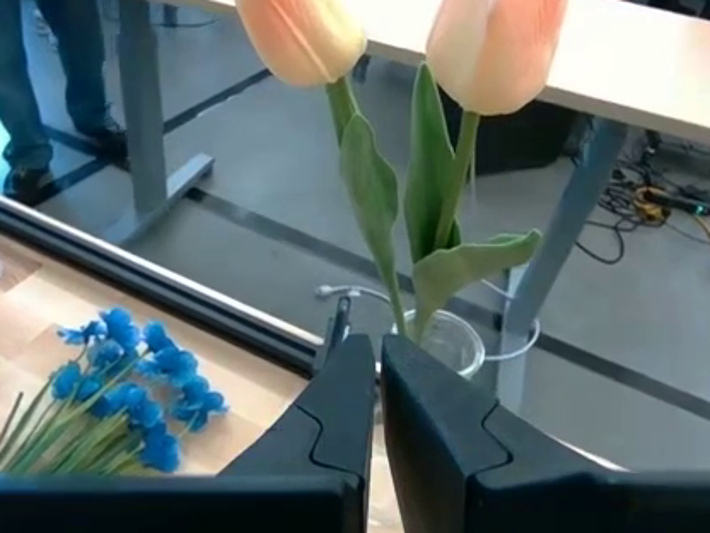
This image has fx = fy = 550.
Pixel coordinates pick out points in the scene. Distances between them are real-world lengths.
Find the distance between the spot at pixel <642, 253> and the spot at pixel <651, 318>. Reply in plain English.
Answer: The 3D distance between the spot at pixel <642, 253> and the spot at pixel <651, 318> comes to 0.36 m.
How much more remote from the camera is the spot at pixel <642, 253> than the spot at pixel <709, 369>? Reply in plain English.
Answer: From the camera, the spot at pixel <642, 253> is more distant than the spot at pixel <709, 369> by 0.41 m.
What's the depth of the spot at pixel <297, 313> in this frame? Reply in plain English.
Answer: The spot at pixel <297, 313> appears at a camera distance of 1.61 m.
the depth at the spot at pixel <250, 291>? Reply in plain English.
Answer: The spot at pixel <250, 291> has a depth from the camera of 1.66 m.
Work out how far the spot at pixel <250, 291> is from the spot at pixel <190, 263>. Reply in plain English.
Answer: A string stretched from the spot at pixel <250, 291> to the spot at pixel <190, 263> would measure 0.21 m.
